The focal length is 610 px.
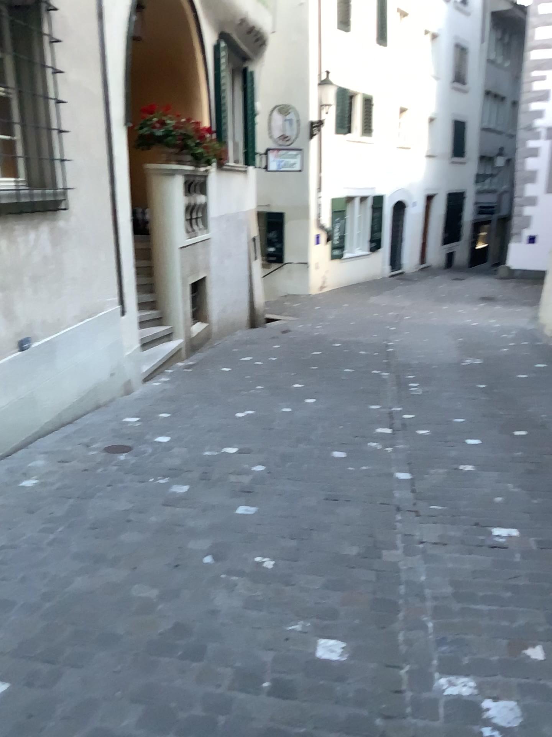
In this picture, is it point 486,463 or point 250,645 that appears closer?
point 250,645

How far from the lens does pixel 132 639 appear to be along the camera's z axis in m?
2.02

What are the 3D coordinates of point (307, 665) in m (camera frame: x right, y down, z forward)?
(0.10, 0.97, 1.94)

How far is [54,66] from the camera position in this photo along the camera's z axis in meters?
4.23

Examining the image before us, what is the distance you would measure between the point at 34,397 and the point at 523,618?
10.2ft

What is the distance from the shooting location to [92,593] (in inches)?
90.1

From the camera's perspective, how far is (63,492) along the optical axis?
325cm

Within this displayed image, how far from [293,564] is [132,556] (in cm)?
69

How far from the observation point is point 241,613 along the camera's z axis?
87.0 inches

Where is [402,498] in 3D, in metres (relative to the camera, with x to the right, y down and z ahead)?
(0.72, 0.77, 3.41)

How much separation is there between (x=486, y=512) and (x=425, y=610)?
1.07 metres

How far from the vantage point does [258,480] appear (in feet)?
11.7

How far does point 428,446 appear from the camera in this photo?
14.3 feet

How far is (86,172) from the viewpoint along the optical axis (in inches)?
188

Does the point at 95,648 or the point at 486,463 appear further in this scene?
the point at 486,463

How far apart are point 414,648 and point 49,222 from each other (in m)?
3.41

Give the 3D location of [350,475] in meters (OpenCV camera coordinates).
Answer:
(0.47, 0.71, 3.75)

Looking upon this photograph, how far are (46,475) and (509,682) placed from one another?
2.63 metres

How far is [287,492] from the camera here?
343 centimetres

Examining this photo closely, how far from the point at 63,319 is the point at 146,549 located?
221 centimetres
